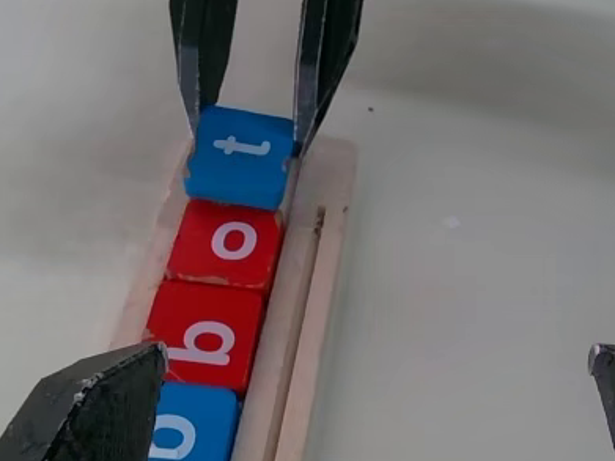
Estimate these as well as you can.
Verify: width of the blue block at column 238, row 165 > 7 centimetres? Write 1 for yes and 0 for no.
0

